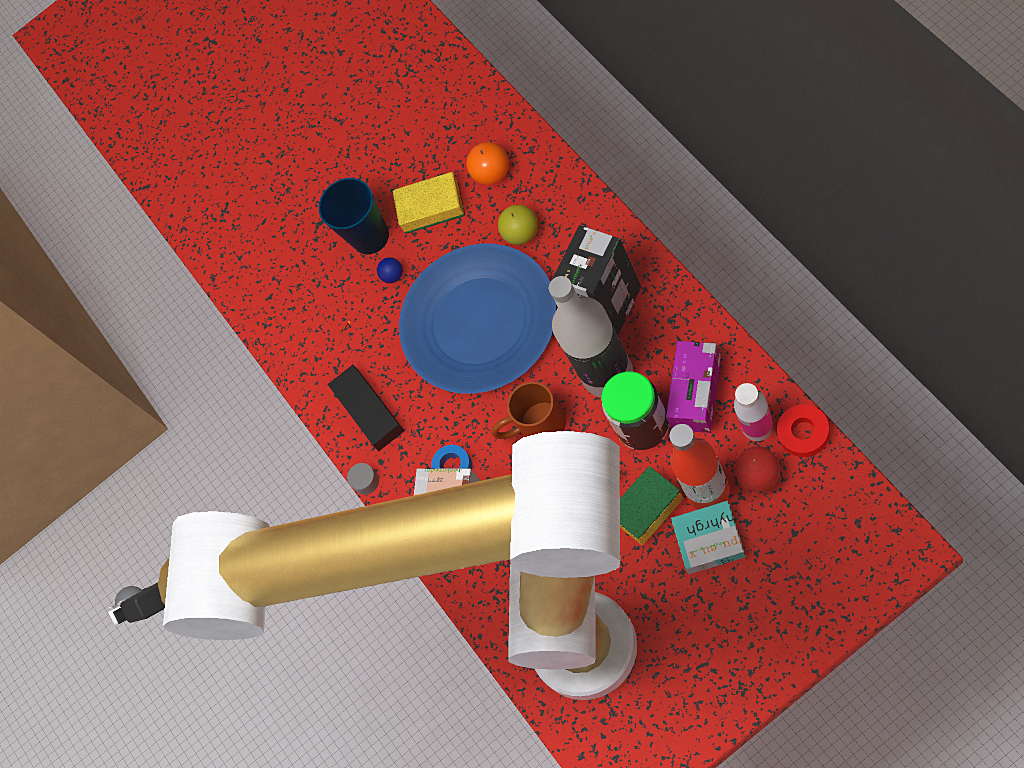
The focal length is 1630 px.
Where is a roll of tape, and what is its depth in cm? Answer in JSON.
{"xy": [805, 444], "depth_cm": 222.7}
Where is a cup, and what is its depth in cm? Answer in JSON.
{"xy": [350, 211], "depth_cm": 252.4}
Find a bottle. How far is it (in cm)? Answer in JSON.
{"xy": [697, 468], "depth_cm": 210.6}
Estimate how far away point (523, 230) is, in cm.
243.0
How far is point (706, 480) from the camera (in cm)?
213.4
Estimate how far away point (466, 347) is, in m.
2.43
